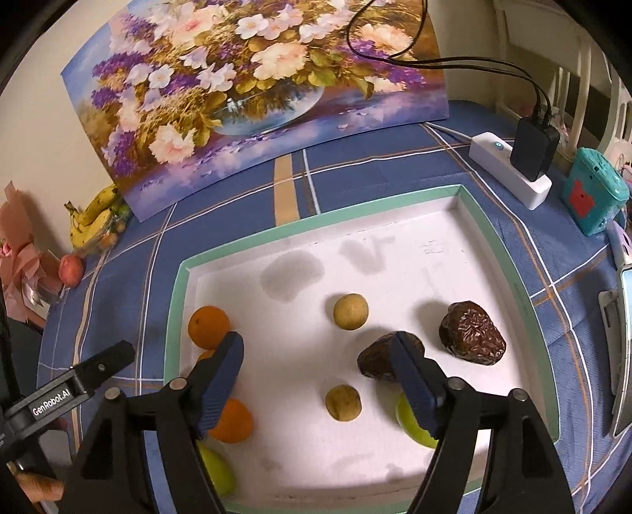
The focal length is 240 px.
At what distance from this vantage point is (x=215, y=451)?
0.150 metres

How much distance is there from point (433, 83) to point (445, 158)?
0.143 metres

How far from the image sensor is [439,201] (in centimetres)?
19.8

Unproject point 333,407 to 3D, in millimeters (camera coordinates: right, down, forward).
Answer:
(12, 86, 136)

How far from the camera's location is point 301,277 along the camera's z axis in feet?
0.697

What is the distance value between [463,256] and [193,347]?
0.262 m

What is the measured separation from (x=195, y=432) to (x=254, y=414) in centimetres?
12.4

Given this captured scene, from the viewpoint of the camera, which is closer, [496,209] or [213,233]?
[496,209]

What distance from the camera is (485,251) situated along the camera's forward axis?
169mm

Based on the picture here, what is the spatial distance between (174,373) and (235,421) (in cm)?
7.9

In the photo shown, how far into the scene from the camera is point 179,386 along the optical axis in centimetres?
6.7

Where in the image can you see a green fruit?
(415, 428)

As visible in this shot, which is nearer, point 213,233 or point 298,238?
point 298,238

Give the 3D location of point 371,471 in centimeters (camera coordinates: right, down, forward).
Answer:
(3.9, 13.7, 12.1)

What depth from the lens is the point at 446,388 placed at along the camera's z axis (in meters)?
0.065

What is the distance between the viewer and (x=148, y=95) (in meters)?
0.222

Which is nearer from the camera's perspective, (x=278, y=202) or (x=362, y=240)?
(x=362, y=240)

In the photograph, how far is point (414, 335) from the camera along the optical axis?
15.9cm
